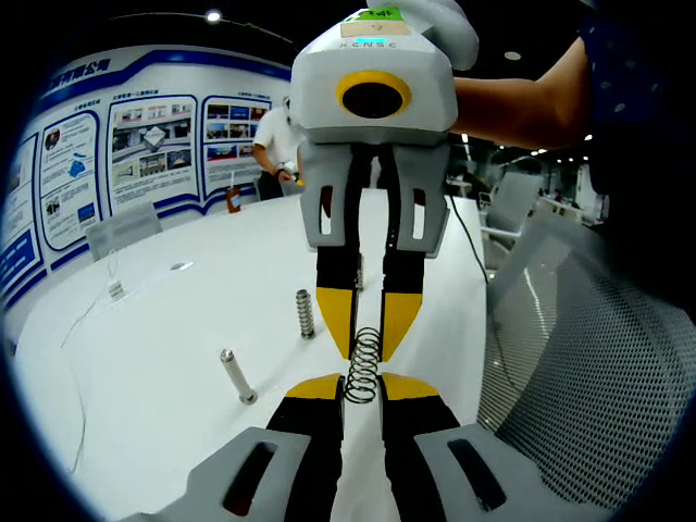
(1) Say the depth of the spot at 276,351.
Options: 0.23 meters | 0.42 meters
Solution: 0.23 meters
(2) How far does the spot at 244,194 lie from the point of view of this shot?
Options: 3.88 meters | 2.36 meters | 1.44 meters
Solution: 2.36 meters
(3) What's the difference between how far the spot at 495,283 is and how far the spot at 349,337 is from the camera?
Options: 0.21 meters | 0.43 meters
Solution: 0.21 meters
(4) Which object lies further away from the lens, the spot at 448,437 or the spot at 489,282?
Options: the spot at 489,282 | the spot at 448,437
Solution: the spot at 489,282
